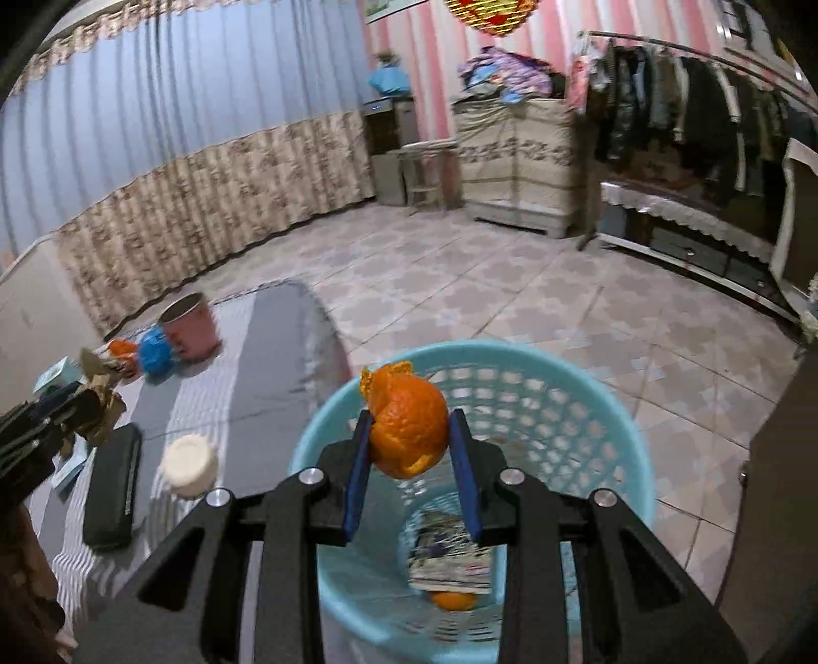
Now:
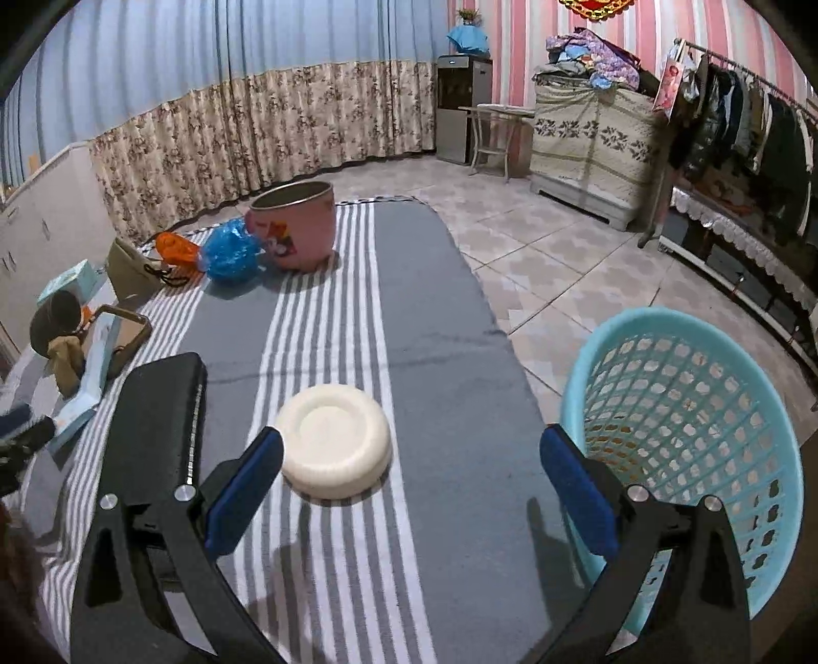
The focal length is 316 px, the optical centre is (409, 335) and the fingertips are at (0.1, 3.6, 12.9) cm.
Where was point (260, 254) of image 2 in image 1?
[172, 351]
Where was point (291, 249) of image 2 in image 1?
[185, 348]
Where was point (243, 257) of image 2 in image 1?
[160, 356]
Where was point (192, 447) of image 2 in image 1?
[131, 477]
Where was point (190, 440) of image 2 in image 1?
[129, 474]
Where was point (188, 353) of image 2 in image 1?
[130, 424]
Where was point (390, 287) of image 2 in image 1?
[245, 365]
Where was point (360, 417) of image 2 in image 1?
[199, 451]
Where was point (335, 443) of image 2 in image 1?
[187, 465]
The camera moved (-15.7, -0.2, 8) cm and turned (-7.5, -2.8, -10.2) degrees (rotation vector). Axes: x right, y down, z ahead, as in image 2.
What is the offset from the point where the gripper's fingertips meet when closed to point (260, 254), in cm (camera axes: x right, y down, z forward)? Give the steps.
In image 1: (172, 351)
Lens distortion: too large to triangulate
Estimated depth ~ 26.4 cm
Right of the camera ~ -13.9 cm
Down from the camera ~ -7.5 cm
From the fingertips = (right, down, depth) - fingertips = (-13.9, -7.5, 26.4) - (0.1, 3.6, 12.9) = (-14.0, -11.1, 13.5) cm
Between the fingers? no
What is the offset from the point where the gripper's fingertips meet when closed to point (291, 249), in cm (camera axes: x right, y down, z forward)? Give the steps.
In image 1: (185, 348)
Lens distortion: too large to triangulate
Estimated depth ~ 25.1 cm
Right of the camera ~ -10.2 cm
Down from the camera ~ -7.4 cm
From the fingertips = (right, down, depth) - fingertips = (-10.2, -7.4, 25.1) - (0.1, 3.6, 12.9) = (-10.3, -11.0, 12.2) cm
Between the fingers? no
